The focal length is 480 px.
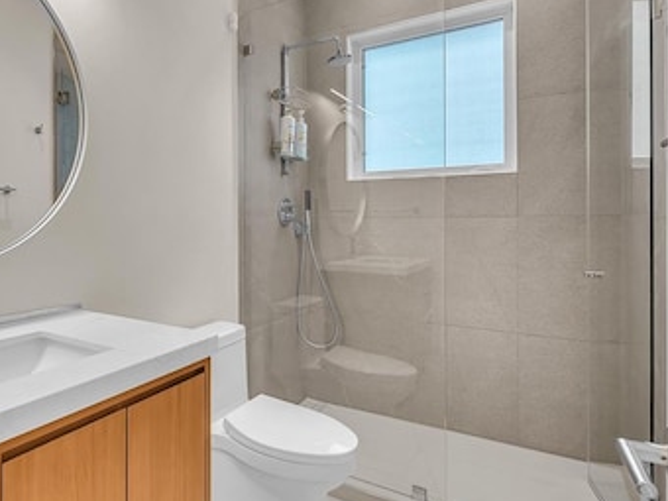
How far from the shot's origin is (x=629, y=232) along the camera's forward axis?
7.00 ft

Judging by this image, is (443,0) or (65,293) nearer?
(65,293)

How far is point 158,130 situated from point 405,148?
1053mm

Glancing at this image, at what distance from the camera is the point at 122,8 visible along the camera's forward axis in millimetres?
1553

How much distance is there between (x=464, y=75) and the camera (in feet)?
8.68

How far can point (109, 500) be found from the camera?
0.89 meters

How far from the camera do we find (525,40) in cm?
257

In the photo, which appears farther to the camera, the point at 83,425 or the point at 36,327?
the point at 36,327

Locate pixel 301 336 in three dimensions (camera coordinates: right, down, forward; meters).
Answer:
(-0.19, 0.41, 2.40)

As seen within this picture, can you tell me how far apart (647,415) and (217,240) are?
65.4 inches

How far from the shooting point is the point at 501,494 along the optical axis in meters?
2.28

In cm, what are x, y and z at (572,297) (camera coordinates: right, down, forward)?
(104, 20, 259)

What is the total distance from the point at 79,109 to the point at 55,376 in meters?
0.93

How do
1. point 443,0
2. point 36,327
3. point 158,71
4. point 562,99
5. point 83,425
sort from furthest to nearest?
point 562,99 → point 443,0 → point 158,71 → point 36,327 → point 83,425

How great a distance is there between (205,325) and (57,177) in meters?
0.95

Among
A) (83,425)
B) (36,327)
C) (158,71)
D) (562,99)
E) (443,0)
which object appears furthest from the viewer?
(562,99)

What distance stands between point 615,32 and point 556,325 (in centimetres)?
128

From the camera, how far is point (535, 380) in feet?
8.73

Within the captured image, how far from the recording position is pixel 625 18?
2.01 meters

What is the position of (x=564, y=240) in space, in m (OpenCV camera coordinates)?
(1.02, -0.06, 2.59)

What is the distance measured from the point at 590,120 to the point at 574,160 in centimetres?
21

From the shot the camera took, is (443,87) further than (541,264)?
No

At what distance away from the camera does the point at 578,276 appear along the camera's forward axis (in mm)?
2576
